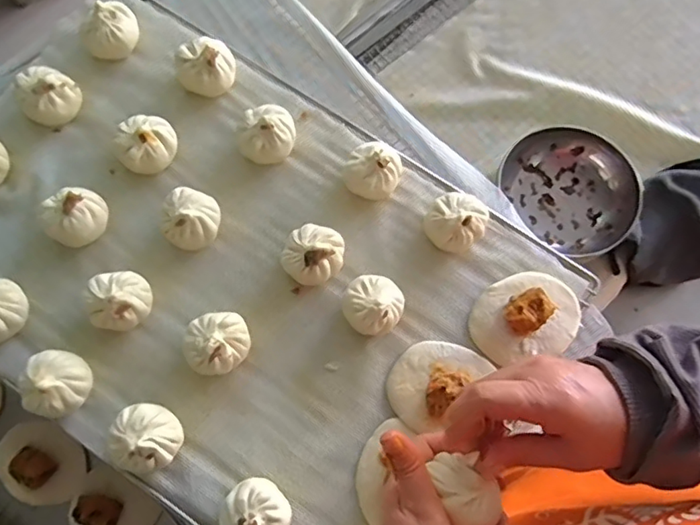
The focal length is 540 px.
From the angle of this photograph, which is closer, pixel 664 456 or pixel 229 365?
pixel 664 456

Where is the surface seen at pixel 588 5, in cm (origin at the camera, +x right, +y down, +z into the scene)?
(30.2, -32.4, 70.7)

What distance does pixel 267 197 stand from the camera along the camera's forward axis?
1.751 ft

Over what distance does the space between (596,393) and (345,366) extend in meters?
0.23

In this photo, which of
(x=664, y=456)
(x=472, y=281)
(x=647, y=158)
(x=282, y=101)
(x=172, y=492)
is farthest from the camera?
(x=647, y=158)

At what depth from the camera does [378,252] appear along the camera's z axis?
0.52 metres

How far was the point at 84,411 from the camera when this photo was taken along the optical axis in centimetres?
46.9

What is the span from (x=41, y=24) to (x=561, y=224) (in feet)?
5.21

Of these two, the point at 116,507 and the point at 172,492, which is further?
the point at 116,507

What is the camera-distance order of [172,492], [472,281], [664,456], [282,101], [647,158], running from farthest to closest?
[647,158], [282,101], [472,281], [172,492], [664,456]

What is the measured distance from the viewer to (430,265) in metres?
0.52

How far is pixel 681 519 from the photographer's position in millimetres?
288

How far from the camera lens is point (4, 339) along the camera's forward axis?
0.47 metres

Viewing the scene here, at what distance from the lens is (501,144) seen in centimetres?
64.2

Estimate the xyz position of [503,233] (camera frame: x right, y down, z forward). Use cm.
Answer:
(14.8, -2.6, 52.7)

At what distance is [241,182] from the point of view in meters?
0.54

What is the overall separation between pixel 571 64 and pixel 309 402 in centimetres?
52.1

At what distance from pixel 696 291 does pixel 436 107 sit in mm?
387

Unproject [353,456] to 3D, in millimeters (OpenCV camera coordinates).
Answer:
(2, 173, 469)

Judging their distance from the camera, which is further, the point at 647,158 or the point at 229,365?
the point at 647,158

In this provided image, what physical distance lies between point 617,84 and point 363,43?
1.035 feet

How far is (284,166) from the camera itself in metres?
0.54

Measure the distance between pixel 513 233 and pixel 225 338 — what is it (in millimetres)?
292
